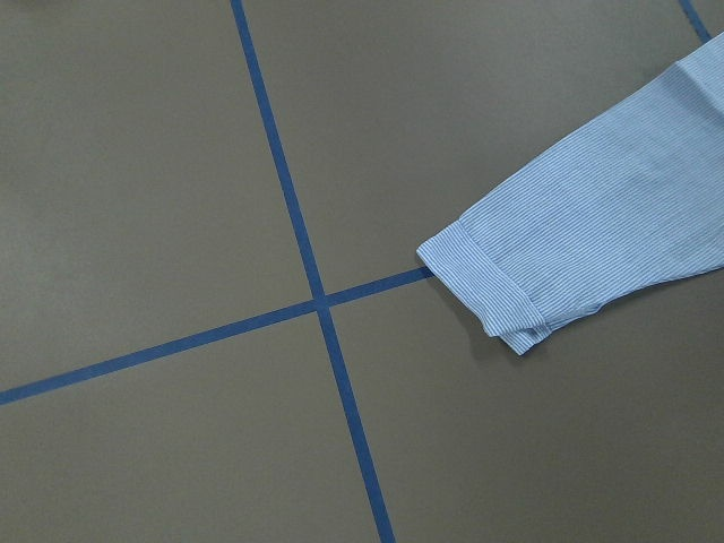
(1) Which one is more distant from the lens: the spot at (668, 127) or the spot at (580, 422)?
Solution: the spot at (668, 127)
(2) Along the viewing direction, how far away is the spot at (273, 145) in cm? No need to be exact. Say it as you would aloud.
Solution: forty-five centimetres
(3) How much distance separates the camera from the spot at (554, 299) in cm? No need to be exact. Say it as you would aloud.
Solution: forty centimetres
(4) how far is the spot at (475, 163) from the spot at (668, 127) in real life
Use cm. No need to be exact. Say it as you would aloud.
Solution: sixteen centimetres
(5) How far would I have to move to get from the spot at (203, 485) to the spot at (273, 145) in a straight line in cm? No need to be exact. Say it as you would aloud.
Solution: twenty-seven centimetres
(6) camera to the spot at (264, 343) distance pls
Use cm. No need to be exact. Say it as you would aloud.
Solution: forty centimetres
